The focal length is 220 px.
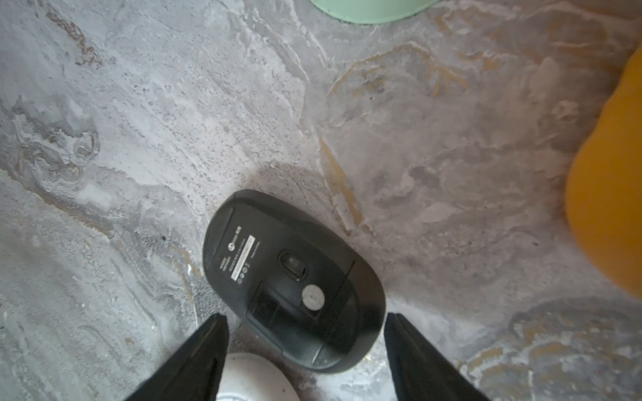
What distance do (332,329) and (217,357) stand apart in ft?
0.152

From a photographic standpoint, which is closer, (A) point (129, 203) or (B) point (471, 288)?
(B) point (471, 288)

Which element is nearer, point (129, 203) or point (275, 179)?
point (275, 179)

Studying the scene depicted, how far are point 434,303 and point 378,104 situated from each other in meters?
0.096

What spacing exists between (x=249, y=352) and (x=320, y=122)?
0.444 ft

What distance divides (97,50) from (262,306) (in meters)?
0.199

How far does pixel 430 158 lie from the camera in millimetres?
107

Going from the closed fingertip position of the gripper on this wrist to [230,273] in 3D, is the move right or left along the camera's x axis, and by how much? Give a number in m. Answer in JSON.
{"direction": "left", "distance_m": 0.038}

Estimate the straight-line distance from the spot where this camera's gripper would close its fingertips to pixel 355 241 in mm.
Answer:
44

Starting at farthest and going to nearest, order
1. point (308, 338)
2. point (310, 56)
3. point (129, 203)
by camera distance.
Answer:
1. point (129, 203)
2. point (310, 56)
3. point (308, 338)

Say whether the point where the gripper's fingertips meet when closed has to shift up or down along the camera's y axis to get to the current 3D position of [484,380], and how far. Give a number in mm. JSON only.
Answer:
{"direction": "down", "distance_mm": 30}

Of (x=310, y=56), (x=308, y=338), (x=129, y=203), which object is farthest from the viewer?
(x=129, y=203)

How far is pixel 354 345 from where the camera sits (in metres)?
0.090

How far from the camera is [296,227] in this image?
9.9 centimetres

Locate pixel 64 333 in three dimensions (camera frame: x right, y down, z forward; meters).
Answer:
(-0.199, 0.104, 0.183)

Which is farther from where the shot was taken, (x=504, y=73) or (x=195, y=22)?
(x=195, y=22)

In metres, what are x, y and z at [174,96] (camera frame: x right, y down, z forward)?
(-0.085, -0.060, 0.142)

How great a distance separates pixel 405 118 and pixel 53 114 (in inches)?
9.95

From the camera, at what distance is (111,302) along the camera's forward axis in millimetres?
167

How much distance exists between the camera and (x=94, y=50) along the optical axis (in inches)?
6.20

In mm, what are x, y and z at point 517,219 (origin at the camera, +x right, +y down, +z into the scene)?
(93, 9, 100)

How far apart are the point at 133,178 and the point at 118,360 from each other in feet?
0.423

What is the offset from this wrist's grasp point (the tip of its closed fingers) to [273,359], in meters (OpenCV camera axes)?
(-0.021, 0.040, 0.040)

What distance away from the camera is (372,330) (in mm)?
92

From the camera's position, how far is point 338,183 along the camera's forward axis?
119 millimetres

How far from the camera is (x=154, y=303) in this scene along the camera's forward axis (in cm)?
15.6

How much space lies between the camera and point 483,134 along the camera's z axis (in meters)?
0.101
